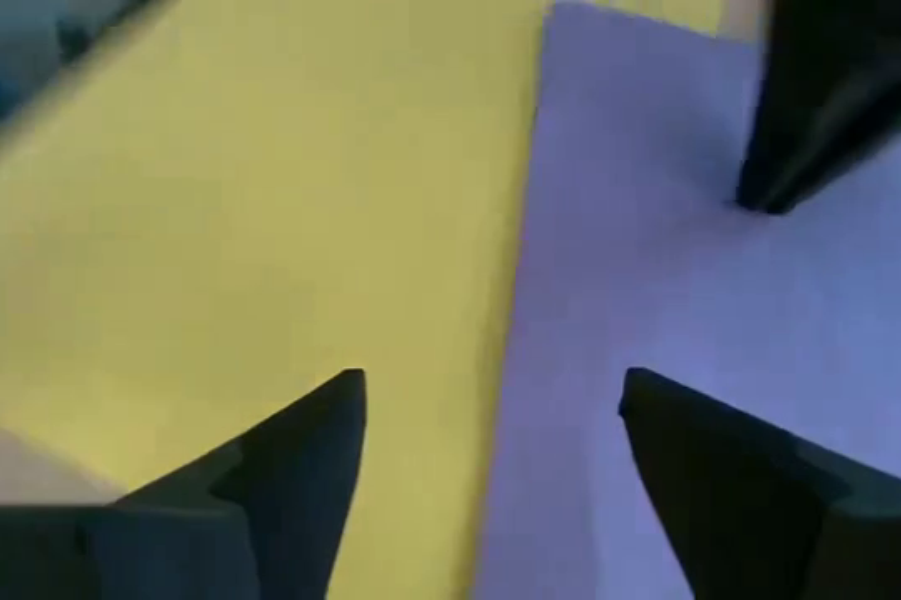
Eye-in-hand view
How far are the gripper fingertips from the yellow sheet seen at (x=236, y=232)? [mm] Roughly is fine.
Approx. 115 mm.
The purple paper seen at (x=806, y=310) within 90 mm of the fingers' ends?
No.
